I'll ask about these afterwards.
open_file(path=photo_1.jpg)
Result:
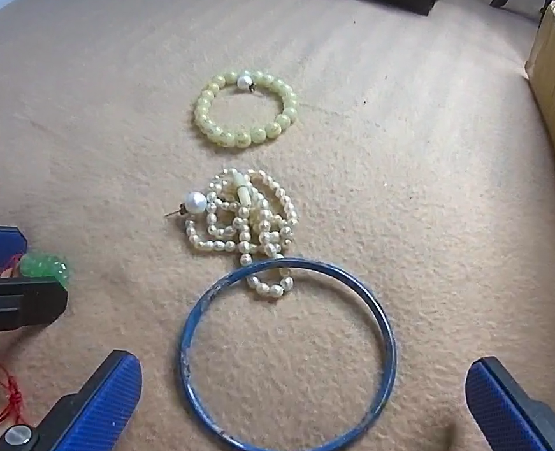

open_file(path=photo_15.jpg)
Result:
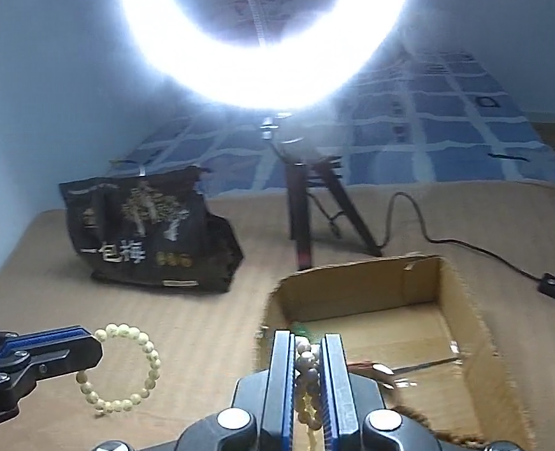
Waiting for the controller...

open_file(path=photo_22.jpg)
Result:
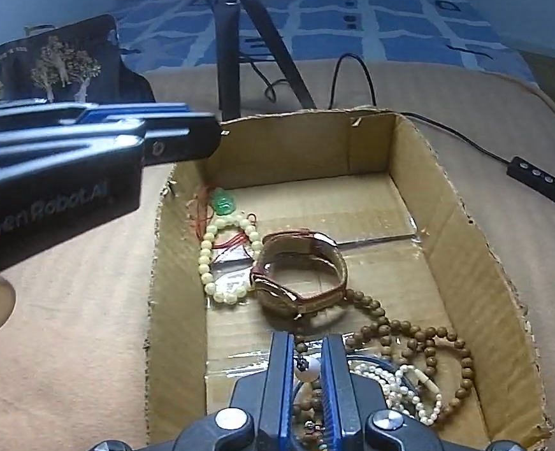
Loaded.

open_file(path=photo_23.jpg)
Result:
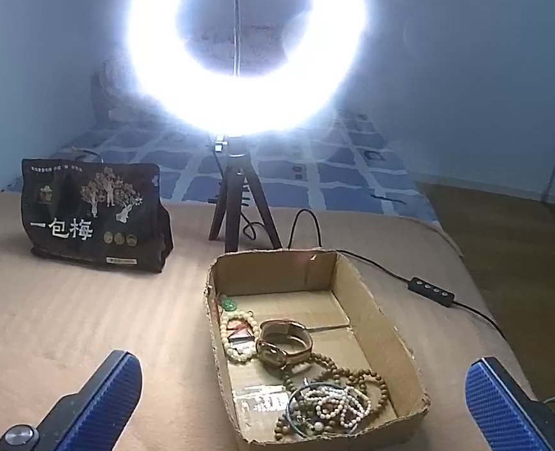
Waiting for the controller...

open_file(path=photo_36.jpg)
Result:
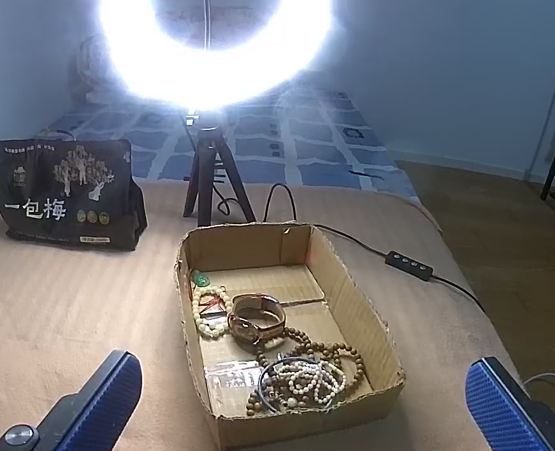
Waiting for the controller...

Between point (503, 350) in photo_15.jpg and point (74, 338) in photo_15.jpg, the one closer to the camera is point (74, 338) in photo_15.jpg.
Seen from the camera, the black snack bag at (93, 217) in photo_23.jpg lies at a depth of 517 mm.
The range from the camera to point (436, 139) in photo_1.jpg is 181 mm.
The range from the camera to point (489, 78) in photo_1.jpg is 219 mm.
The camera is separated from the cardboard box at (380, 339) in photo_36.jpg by 352 mm.
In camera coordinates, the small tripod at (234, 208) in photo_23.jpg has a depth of 514 mm.
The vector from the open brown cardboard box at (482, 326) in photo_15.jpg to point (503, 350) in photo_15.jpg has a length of 73 mm.
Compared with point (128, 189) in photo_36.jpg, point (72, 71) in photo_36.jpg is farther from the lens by 622 mm.
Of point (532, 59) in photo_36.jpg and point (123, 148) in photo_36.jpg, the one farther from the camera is point (532, 59) in photo_36.jpg.
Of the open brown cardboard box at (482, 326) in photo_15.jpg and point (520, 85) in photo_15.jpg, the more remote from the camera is point (520, 85) in photo_15.jpg.
